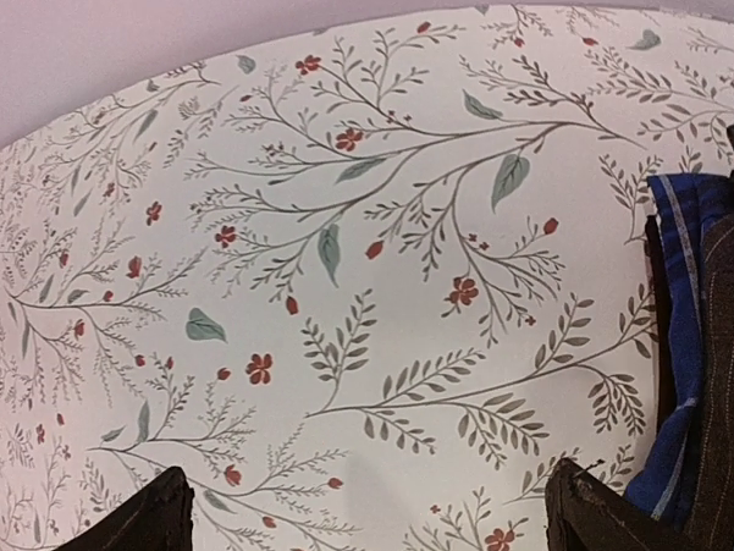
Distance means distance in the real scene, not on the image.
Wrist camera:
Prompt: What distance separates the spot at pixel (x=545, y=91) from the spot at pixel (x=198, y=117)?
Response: About 23.2 centimeters

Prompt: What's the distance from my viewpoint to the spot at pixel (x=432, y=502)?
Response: About 16.2 centimeters

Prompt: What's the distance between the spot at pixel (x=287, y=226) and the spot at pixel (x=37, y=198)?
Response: About 33.2 centimeters

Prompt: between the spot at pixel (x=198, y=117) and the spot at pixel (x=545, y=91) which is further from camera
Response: The spot at pixel (x=198, y=117)

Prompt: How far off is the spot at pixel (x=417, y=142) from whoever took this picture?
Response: About 21.0 centimeters

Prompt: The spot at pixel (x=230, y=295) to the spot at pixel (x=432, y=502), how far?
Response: About 14.9 centimeters

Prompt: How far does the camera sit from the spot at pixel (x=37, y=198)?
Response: About 34.0 centimeters

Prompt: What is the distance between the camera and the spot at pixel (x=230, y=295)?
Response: About 22.2 centimeters

